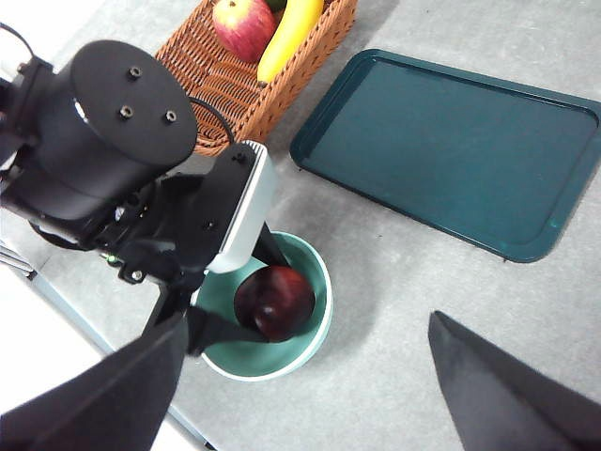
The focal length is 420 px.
how much do we shift the wrist sideways to center the fingers on the plum at (274, 303)
Report lengths in centimeters. Use a full sentence.
=> The lateral shift required before the jaws line up with the plum at (274, 303) is 2.4 cm left.
Is 10 cm more than the distance from the fingertips to the dark tray at (451, 151)? True or false?
=> False
Need depth of the plum at (274, 303) from the camera. Report lengths in centimeters. Use a full sentence.
=> The z-distance from the camera to the plum at (274, 303) is 29.9 cm.
